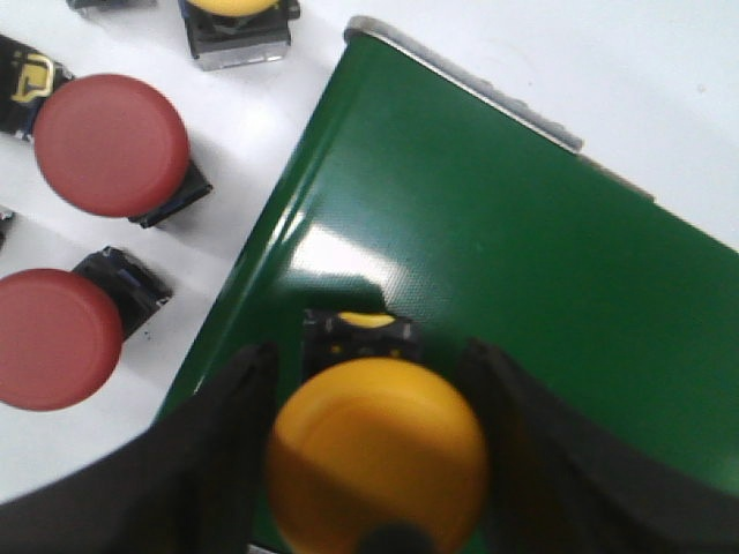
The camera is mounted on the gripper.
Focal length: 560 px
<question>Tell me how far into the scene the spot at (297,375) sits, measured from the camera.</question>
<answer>16.9 centimetres.</answer>
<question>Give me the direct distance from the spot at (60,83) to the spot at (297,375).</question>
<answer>12.7 centimetres.</answer>
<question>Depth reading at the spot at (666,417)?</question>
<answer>19.4 centimetres.</answer>
